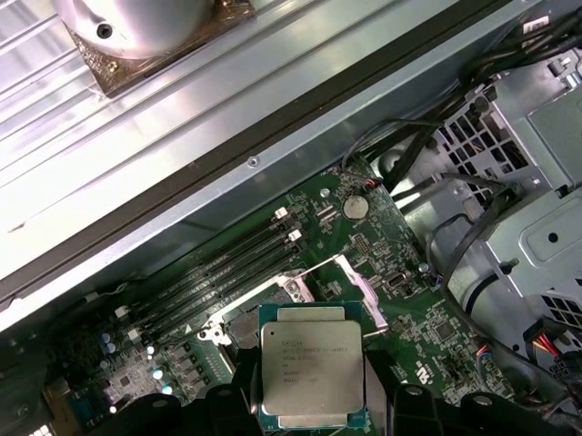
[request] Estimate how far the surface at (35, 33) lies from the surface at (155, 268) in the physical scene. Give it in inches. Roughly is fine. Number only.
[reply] 10
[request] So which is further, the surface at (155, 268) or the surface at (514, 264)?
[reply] surface at (155, 268)
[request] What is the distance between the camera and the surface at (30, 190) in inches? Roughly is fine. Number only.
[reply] 12
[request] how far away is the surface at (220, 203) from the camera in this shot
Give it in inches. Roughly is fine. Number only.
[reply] 8
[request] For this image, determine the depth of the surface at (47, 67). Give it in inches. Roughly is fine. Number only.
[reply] 13
